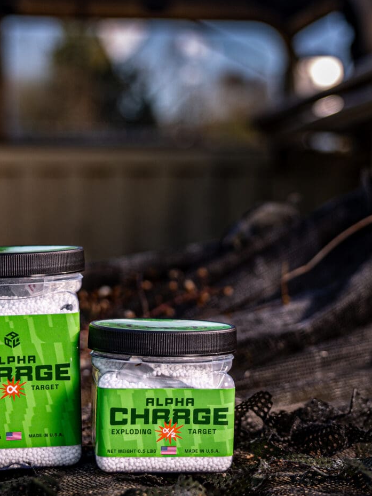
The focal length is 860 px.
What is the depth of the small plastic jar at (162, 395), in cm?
61.7
